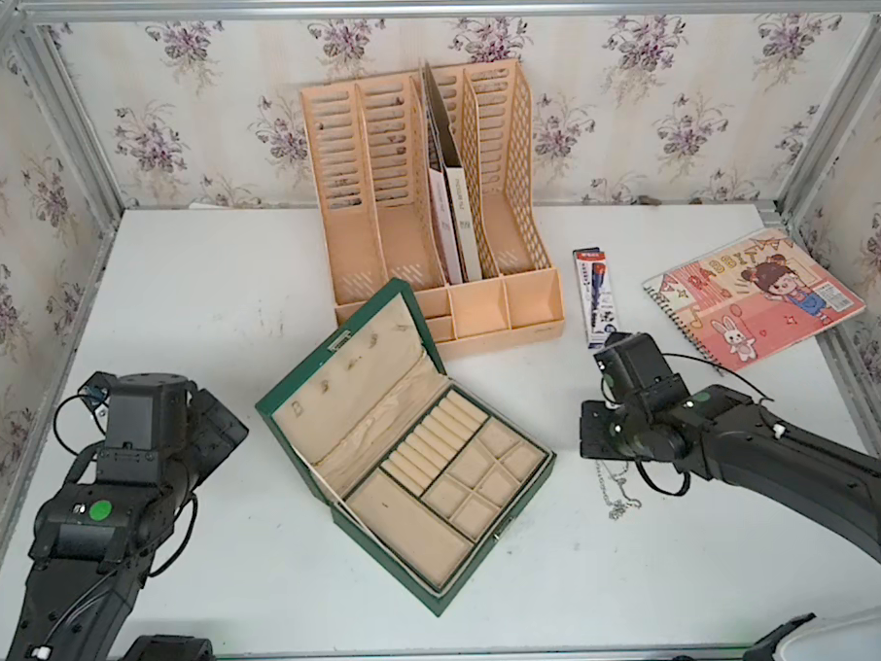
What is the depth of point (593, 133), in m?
1.179
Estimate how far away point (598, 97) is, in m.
1.121
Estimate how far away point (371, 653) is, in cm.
80.1
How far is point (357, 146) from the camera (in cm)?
111.0
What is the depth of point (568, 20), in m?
1.029
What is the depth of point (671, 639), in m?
0.798
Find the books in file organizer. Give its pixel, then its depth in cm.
(454, 206), 90.2 cm
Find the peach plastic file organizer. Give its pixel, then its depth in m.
(370, 148), 1.131 m
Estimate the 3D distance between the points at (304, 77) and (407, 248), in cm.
31.3
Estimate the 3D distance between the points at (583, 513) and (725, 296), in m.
0.436
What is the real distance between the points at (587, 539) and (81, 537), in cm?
59.2
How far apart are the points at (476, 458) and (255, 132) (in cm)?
63.6
